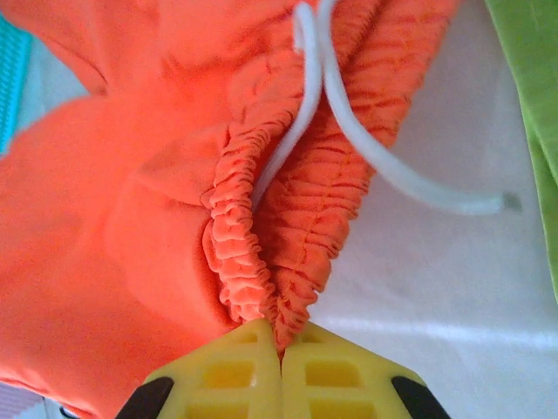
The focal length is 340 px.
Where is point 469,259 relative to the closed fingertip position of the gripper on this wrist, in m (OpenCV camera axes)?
(0.106, -0.008, 0.096)

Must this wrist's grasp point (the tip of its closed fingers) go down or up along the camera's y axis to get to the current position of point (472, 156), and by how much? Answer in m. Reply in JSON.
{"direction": "up", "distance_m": 0.063}

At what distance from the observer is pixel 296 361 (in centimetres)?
6.9

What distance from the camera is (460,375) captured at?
0.660ft

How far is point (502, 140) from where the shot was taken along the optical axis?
0.170 metres

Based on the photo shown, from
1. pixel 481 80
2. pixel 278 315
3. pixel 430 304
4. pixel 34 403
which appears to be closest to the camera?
pixel 278 315

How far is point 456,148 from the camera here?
18.3 centimetres

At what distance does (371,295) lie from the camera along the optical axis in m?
0.227

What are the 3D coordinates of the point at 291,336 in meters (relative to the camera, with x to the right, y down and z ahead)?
(0.004, 0.029, 0.079)

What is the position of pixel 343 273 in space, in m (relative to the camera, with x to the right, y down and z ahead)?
(0.048, 0.044, 0.237)

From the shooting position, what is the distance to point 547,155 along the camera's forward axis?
0.151 m

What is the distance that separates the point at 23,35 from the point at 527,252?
585 mm

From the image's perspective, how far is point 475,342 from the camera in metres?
0.194

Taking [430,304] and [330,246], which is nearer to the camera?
[330,246]

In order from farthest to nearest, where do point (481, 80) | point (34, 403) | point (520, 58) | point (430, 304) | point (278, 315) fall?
1. point (34, 403)
2. point (430, 304)
3. point (481, 80)
4. point (520, 58)
5. point (278, 315)

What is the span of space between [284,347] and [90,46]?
0.380m

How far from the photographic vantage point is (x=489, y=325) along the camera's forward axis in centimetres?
18.8

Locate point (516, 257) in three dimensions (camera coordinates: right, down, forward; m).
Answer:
(0.125, 0.024, 0.175)

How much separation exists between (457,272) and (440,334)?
4.1cm

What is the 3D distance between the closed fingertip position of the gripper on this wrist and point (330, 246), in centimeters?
2.9

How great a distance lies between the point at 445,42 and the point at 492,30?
2.1cm

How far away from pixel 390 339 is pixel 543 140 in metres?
0.144

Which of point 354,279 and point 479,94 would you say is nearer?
point 479,94

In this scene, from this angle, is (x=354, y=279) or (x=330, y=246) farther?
(x=354, y=279)

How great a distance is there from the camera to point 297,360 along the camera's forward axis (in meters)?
0.069

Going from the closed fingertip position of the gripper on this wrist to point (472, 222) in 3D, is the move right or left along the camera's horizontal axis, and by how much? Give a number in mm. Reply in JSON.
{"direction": "right", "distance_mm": 106}

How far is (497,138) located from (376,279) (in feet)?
0.352
